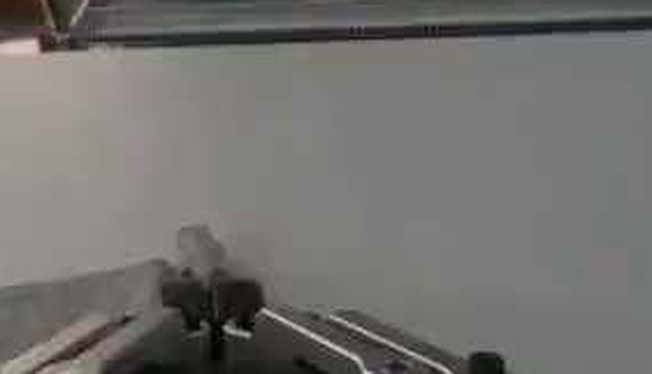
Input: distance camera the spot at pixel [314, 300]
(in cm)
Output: about 22 cm
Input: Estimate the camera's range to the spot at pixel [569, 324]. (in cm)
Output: about 22 cm
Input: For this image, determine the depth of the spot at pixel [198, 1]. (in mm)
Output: about 1114 mm
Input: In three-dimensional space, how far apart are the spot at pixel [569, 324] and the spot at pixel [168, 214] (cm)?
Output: about 12 cm
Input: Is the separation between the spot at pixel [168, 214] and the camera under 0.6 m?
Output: yes
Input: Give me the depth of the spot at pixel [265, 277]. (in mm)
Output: about 229 mm
